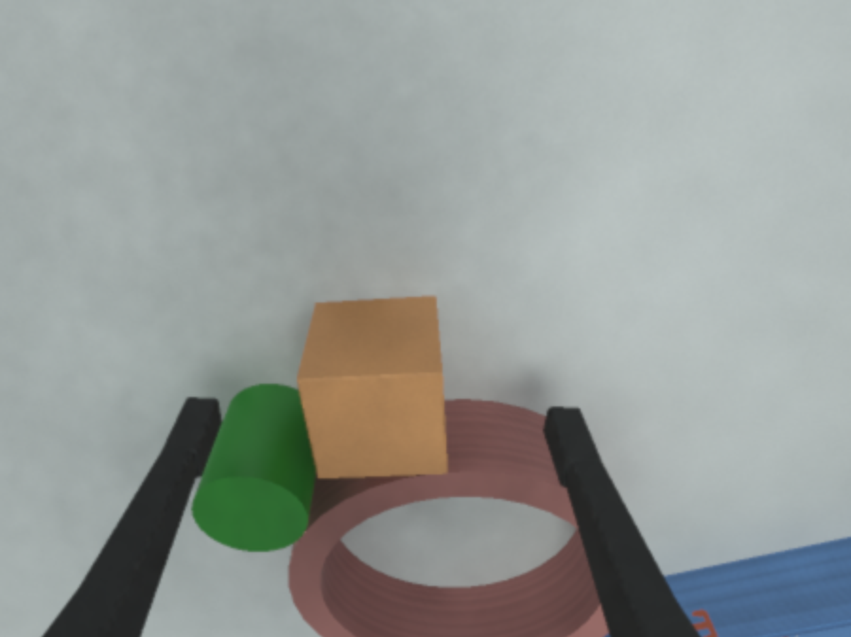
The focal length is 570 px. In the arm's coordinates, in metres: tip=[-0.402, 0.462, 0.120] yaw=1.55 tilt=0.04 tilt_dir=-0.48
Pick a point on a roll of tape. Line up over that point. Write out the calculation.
Roll of tape: at (441, 615)
Where the gripper would land: (385, 356)
Offset right in the picture ≈ 0.020 m
Offset up in the picture ≈ -0.098 m
Picture right, in the arm's axes = (cos(yaw), sin(yaw)) = (cos(1.55), sin(1.55)) = (0.021, 1.000)
Picture up, in the arm's axes = (-sin(yaw), cos(yaw)) = (-1.000, 0.021)
Move = offset right × picture right + offset up × picture up = 0.020 × (0.021, 1.000) + (-0.098) × (-1.000, 0.021) = (0.098, 0.018) m
Target = tip + move = (-0.402, 0.462) + (0.098, 0.018) = (-0.304, 0.480) m
Distance to move = √(0.098² + 0.018²) = 0.100 m
Lined up already (within 0.02 m)? 0.100 ≥ 0.02, so no
